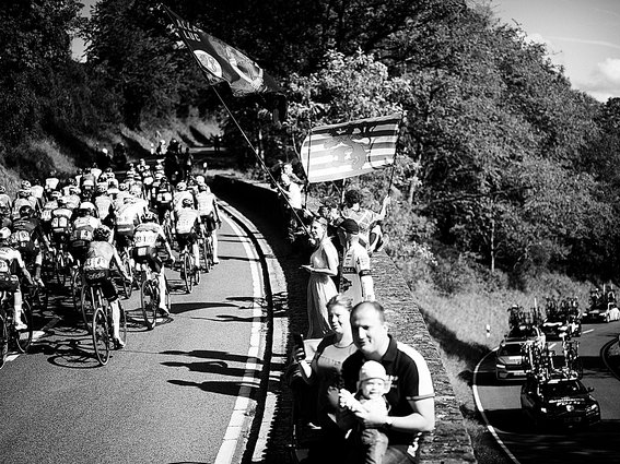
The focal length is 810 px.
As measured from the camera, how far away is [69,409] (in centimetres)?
1012

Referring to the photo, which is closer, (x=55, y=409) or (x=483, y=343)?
(x=55, y=409)

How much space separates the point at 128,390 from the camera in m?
10.8

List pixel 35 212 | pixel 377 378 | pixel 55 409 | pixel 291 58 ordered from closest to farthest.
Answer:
1. pixel 377 378
2. pixel 55 409
3. pixel 35 212
4. pixel 291 58

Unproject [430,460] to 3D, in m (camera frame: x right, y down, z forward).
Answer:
(0.93, 1.77, 6.27)

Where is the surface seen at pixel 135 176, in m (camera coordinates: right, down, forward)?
(-4.98, -1.59, 23.21)

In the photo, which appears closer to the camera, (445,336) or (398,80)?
(398,80)

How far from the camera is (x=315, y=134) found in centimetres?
1416

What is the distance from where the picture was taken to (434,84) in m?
39.8

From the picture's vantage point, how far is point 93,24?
64.0 metres

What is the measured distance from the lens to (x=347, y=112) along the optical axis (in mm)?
22616

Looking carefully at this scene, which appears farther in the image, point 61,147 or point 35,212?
point 61,147

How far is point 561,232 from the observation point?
174 ft

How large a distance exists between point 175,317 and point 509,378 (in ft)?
98.2

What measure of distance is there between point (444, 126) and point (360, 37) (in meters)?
5.99

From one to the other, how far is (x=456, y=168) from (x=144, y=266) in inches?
1263

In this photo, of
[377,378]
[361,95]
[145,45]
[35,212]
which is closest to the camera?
[377,378]

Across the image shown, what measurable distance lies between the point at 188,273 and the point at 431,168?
32.5 m

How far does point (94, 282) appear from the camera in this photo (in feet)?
40.4

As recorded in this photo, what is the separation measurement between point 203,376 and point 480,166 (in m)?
33.5

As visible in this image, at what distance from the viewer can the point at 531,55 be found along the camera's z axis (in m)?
55.2

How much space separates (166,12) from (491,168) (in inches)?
1261

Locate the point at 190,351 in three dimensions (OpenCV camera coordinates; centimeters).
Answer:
(-187, 187, 1275)
